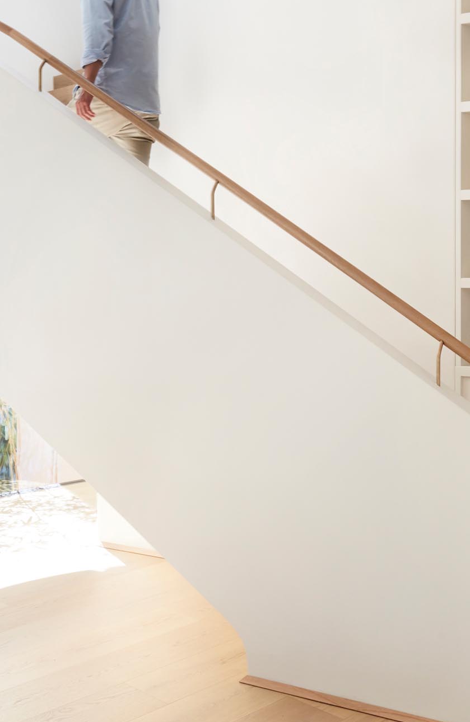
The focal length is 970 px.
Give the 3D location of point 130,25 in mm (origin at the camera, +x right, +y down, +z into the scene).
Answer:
(-426, -1365, 3846)

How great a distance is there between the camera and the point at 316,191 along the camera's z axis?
164 inches

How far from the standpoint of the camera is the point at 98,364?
131 inches

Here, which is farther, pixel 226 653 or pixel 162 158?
pixel 162 158

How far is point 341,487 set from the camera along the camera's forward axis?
2.91 meters

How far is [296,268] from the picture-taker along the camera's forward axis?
427cm

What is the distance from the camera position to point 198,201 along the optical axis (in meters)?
4.61

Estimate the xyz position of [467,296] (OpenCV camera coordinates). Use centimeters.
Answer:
(91, -26, 384)

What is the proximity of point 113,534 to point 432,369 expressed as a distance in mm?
1719

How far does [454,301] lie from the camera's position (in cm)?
383

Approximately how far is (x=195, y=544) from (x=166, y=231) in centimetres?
101

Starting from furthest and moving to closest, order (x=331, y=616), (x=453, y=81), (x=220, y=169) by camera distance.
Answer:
(x=220, y=169), (x=453, y=81), (x=331, y=616)

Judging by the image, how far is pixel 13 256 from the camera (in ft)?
11.6

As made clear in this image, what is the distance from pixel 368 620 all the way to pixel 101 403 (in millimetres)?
1114

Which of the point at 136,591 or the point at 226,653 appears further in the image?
the point at 136,591

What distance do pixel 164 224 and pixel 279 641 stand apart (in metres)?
1.34

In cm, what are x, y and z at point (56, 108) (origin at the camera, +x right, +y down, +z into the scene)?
(-63, -90, 338)

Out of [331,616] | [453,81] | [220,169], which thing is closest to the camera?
[331,616]

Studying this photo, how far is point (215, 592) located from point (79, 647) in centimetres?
56

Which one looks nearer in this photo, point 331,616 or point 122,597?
point 331,616

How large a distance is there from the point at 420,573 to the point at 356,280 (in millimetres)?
871

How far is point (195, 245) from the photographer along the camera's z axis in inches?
120

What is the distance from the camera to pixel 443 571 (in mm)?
2791
